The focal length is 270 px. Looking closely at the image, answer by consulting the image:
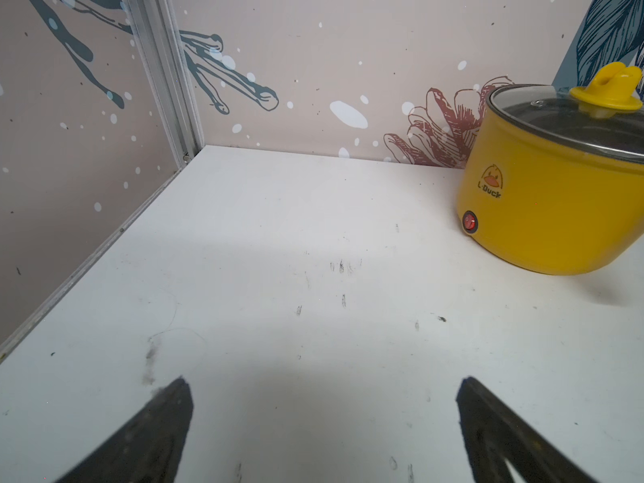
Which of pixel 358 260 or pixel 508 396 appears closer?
pixel 508 396

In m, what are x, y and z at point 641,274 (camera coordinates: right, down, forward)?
(0.325, 0.031, 0.275)

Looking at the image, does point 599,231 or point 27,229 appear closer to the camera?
point 599,231

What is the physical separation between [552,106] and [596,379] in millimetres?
207

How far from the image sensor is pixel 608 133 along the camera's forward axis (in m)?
0.199

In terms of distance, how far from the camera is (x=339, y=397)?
0.615ft

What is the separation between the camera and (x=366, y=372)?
199 millimetres

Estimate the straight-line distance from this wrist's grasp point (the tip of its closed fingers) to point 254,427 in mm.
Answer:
108

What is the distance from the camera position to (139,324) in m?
0.220

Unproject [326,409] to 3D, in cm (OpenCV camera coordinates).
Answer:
(0.3, 10.4, 18.3)

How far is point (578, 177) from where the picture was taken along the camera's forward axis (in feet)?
0.656

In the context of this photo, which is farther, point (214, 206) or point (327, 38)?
point (327, 38)

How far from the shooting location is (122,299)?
0.771ft

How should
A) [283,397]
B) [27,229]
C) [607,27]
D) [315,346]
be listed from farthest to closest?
[607,27], [27,229], [315,346], [283,397]

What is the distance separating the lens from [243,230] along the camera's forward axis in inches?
11.87

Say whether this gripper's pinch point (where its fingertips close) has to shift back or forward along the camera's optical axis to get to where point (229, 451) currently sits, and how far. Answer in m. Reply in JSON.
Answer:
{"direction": "forward", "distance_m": 0.069}

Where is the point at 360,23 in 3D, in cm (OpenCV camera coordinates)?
(5.1, -27.1, 35.6)

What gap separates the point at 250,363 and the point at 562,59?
0.511m

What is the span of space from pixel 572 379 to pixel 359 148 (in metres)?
0.373

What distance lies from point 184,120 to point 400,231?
381 millimetres

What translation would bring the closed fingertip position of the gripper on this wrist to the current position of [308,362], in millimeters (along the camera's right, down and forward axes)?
(-10, 35, 108)

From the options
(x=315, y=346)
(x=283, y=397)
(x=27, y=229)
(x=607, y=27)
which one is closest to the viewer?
(x=283, y=397)

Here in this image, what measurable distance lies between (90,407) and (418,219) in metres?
0.328

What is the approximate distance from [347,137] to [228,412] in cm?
39.2

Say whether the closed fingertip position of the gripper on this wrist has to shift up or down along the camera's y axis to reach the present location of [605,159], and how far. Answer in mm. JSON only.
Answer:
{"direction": "up", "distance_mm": 101}

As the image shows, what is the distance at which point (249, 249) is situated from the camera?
0.925 feet

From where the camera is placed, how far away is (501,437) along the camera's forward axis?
74 millimetres
